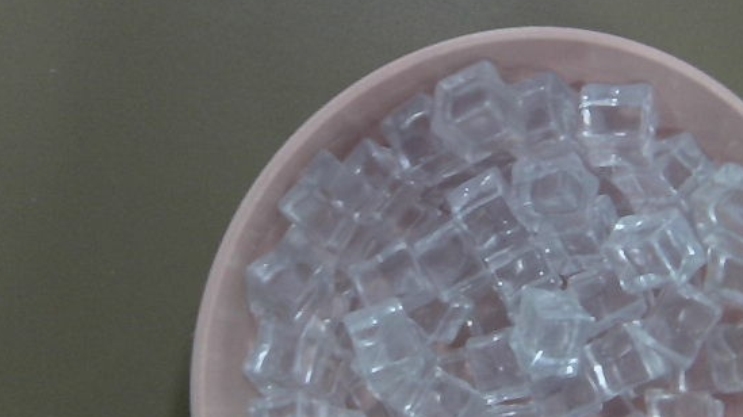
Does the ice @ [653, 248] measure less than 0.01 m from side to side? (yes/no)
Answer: no
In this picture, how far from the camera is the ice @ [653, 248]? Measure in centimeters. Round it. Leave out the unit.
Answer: 21
